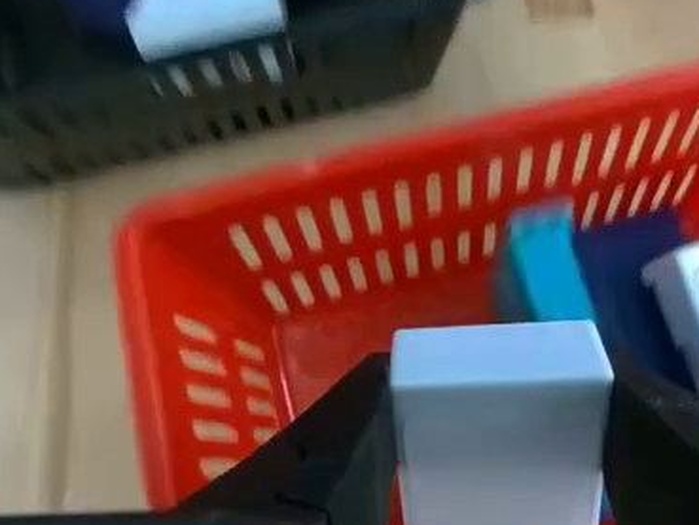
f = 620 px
Would you say the teal block located at (540, 262) sits under 20 cm away from the camera?
=> Yes.
Would you say the surface at (269, 61) sits under 7 cm away from the camera?
=> No.
Would you say the surface at (101, 93) sits under 10 cm away from the camera?
=> No.
Would you say the surface at (292, 33) sits under 7.1 cm away from the camera?
=> No.
Would you say the red slotted plastic bin located at (319, 306) sits under 29 cm away from the camera?
=> Yes.
Would you say the white rectangular block located at (504, 442) sits under 20 cm away from the camera?
=> Yes.
Can you tell me which is farther away, the surface at (114, 336) or the surface at (612, 421)?
=> The surface at (114, 336).
